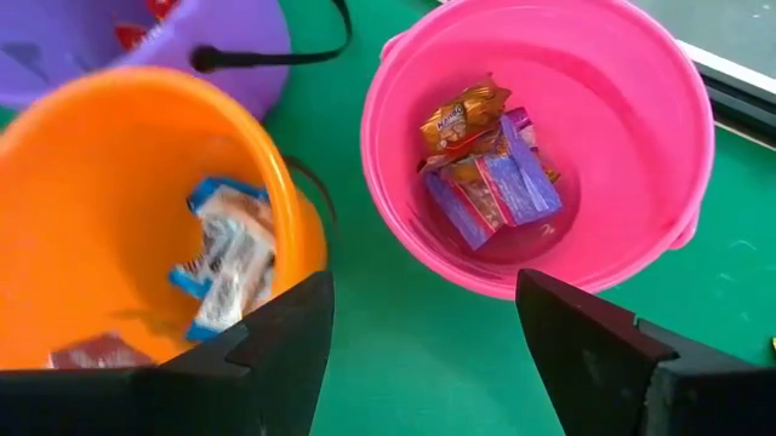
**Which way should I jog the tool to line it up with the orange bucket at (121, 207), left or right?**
left

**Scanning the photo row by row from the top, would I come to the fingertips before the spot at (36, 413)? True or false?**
true

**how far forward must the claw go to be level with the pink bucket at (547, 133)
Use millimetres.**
175mm

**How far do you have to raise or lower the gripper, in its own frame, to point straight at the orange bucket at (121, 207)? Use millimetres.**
down 22mm

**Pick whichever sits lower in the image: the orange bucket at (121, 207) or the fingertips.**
the fingertips

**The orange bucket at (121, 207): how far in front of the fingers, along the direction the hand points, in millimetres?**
135mm

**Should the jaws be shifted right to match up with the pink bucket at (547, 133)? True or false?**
true

